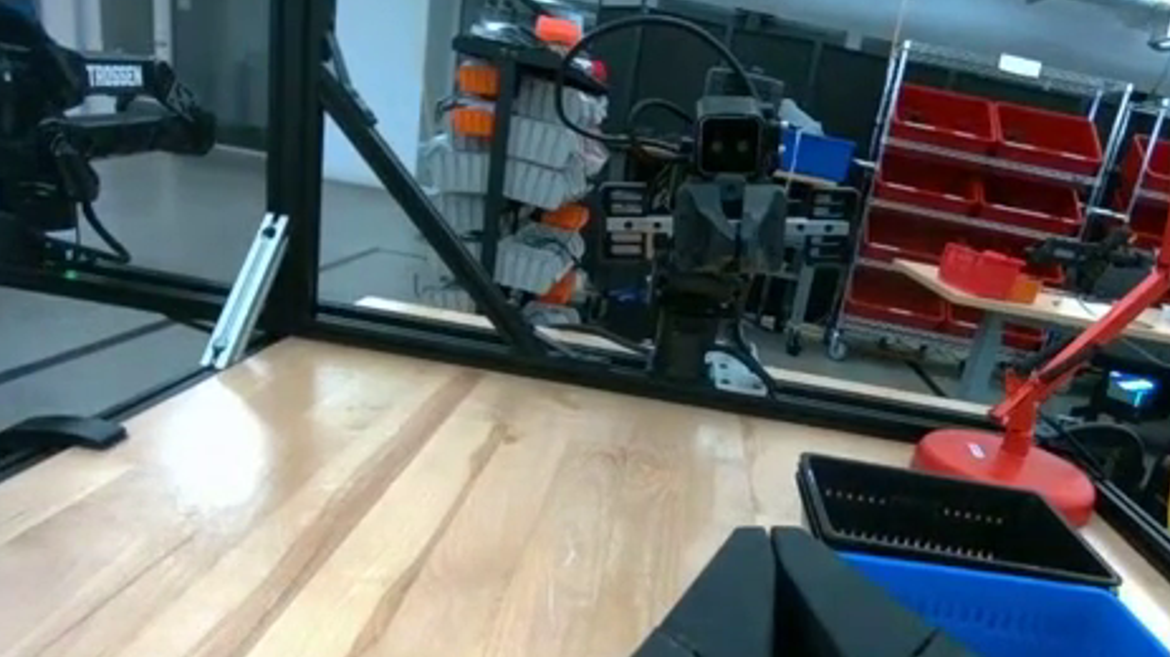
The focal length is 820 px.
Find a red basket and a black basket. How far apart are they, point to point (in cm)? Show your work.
Red basket: at (1044, 137), depth ≈ 355.7 cm
Black basket: at (898, 514), depth ≈ 50.1 cm
Difference in the image plane ≈ 191.1 cm
Depth difference = 355.7 - 50.1 = 305.6 cm
Straight-line distance = √(difference in the image plane² + depth difference²) = √(191.1² + 305.6²) = 360.4 cm
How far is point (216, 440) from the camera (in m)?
0.515
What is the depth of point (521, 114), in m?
2.372
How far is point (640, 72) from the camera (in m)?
3.313
